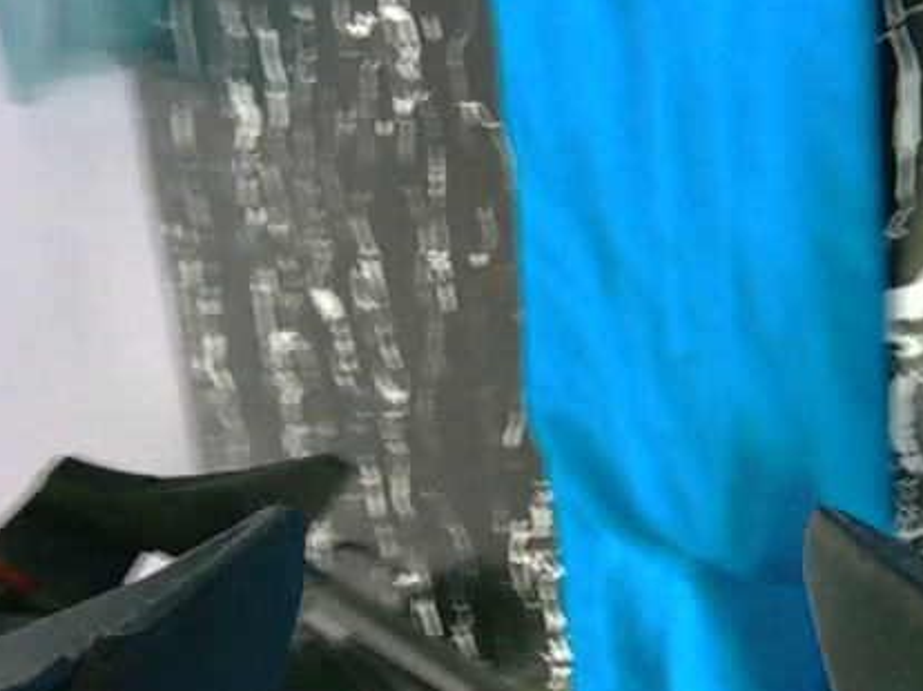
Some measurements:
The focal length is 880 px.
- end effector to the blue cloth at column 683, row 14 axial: 15.7 centimetres
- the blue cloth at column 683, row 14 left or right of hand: right
